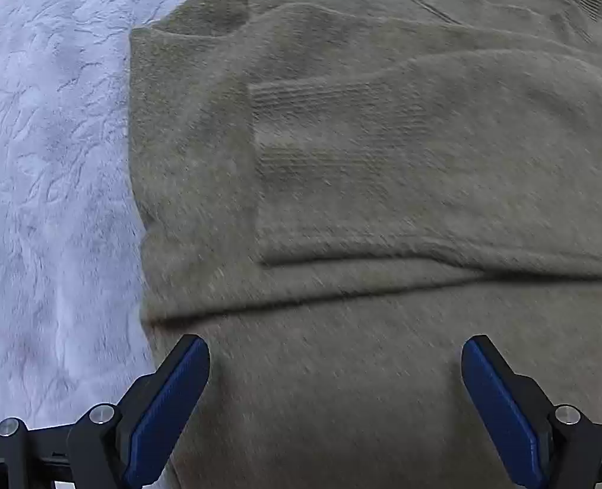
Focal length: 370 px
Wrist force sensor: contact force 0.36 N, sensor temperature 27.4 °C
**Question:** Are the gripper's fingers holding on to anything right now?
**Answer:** No, the fingers are apart with nothing held between them.

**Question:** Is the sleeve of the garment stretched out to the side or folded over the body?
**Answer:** Folded over the body

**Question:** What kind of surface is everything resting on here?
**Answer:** A pale lavender, textured fabric

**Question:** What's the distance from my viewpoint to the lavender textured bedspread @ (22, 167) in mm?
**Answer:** 166 millimeters

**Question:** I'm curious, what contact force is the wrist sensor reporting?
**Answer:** 0.36 N

